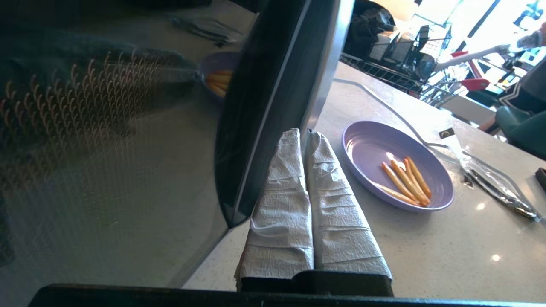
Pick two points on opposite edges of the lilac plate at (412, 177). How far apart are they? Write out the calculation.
True span ~ 19.2 cm
Edge pixels: (341, 134), (451, 202)
Apparent span = sqrt((451 - 341)**2 + (202 - 134)**2) = 129 px
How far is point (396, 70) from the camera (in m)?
1.147
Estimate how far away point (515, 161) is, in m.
0.644
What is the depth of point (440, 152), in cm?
56.3
